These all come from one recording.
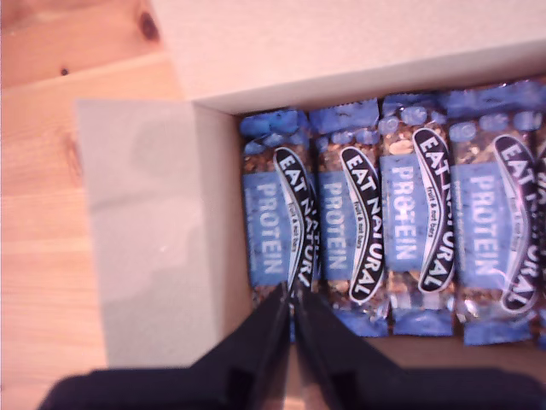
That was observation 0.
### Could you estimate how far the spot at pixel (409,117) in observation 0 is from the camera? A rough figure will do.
21 centimeters

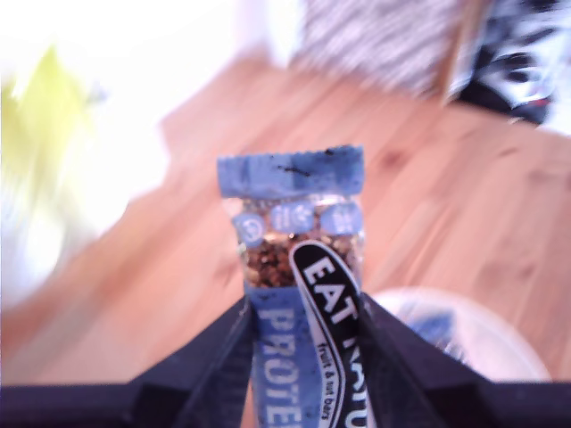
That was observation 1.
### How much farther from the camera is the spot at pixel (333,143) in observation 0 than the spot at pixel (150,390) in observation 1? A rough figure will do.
17 centimeters

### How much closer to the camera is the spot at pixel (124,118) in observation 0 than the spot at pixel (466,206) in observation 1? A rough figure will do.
35 centimeters

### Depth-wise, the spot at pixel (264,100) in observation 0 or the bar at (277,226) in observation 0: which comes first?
the spot at pixel (264,100) in observation 0

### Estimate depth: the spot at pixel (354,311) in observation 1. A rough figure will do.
12 centimeters

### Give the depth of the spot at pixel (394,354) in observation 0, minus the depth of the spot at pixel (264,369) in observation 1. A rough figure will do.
9 centimeters

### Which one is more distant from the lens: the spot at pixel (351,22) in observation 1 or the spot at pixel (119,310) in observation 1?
the spot at pixel (351,22) in observation 1

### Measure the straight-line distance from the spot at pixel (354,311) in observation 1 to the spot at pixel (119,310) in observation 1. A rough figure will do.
48 centimeters

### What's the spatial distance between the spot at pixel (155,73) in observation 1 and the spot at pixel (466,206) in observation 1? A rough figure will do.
55 centimeters

